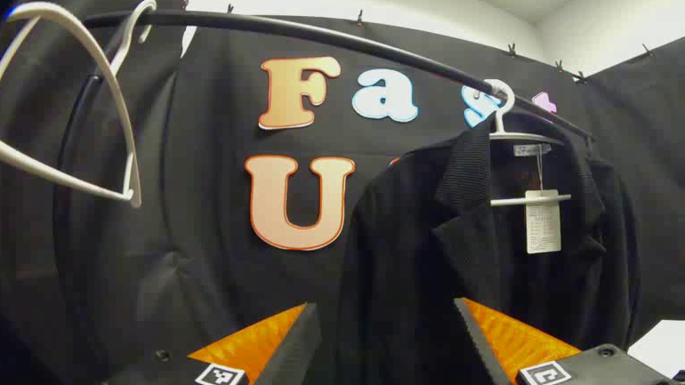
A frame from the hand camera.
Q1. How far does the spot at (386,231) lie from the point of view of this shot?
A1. 368 millimeters

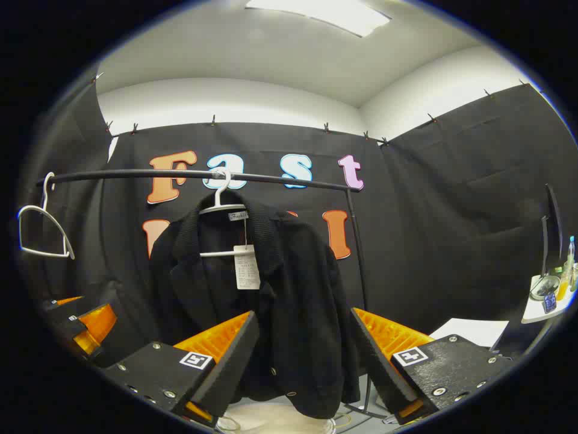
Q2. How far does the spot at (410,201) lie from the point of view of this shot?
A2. 1250 millimeters

